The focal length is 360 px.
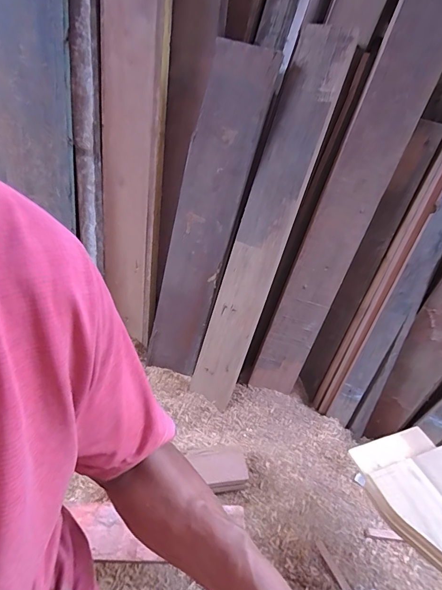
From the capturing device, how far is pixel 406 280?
724 mm

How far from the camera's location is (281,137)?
0.697m

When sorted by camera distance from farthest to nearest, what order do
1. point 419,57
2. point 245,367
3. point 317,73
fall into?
1. point 245,367
2. point 317,73
3. point 419,57

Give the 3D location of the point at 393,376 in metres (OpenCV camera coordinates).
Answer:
(0.398, 0.187, 0.830)

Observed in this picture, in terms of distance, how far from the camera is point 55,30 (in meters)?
0.703

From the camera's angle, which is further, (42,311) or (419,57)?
(419,57)

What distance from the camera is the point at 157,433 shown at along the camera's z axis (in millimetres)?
354

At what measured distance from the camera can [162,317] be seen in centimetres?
92.6

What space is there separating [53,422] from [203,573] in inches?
8.00

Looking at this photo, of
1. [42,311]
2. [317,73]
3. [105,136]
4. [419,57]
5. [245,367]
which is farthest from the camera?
[245,367]

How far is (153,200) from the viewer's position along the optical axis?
0.822m

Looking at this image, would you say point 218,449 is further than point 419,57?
Yes

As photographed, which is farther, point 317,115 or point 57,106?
point 57,106

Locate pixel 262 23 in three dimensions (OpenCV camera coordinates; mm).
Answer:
(84, -551, 730)

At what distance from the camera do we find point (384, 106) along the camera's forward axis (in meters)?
0.626

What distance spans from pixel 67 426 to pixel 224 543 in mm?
186

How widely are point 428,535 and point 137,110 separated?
34.51 inches

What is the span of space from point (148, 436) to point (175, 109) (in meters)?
0.671

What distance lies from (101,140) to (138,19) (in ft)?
0.774

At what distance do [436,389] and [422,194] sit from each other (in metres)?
0.432

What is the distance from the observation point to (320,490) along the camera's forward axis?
73.4cm

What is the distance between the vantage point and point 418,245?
2.275 ft

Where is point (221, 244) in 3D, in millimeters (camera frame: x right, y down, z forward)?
(0, -112, 789)
